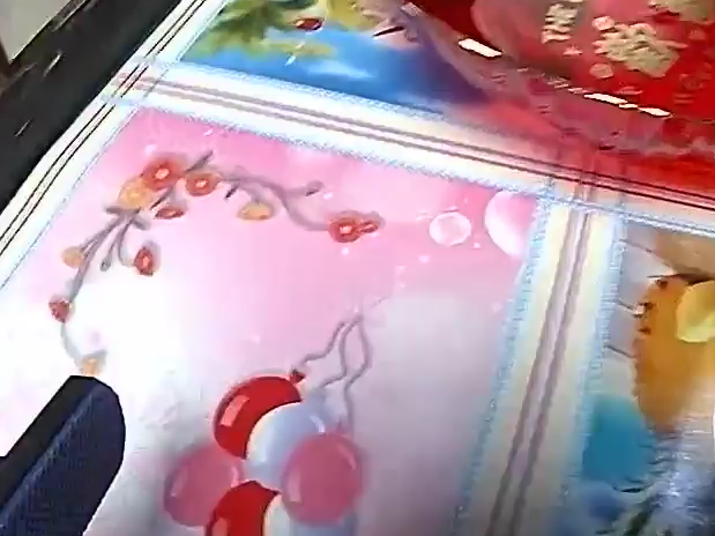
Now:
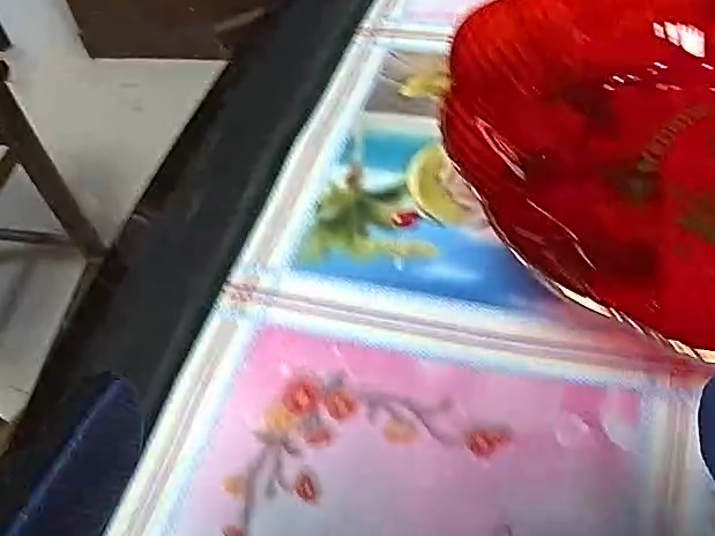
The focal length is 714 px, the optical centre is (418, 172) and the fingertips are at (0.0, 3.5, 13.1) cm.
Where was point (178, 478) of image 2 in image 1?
[19, 246]
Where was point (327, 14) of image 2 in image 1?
out of view
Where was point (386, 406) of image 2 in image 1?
[248, 186]
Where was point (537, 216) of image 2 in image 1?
[444, 23]
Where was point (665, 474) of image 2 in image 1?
[556, 283]
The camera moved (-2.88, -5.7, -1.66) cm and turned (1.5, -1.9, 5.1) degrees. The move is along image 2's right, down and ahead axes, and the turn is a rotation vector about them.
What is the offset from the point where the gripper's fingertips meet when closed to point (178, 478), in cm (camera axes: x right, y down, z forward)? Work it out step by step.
In image 1: (19, 246)
Lens distortion: too large to triangulate
Estimated depth: about 18.9 cm
Right of the camera: about -7.1 cm
Down from the camera: about 9.1 cm
Offset = (right, down, depth) - fingertips = (-7.1, 9.1, 18.9) - (0.0, 3.5, 13.1) = (-7.1, 5.6, 5.8) cm
Between the fingers? no
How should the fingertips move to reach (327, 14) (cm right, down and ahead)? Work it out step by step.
In image 1: out of view, so can't triangulate
Estimated depth: about 34.6 cm
Right of the camera: about -4.5 cm
Down from the camera: about -7.9 cm
Offset = (right, down, depth) - fingertips = (-4.5, -7.9, 34.6) - (0.0, 3.5, 13.1) = (-4.5, -11.4, 21.5) cm
Between the fingers? no
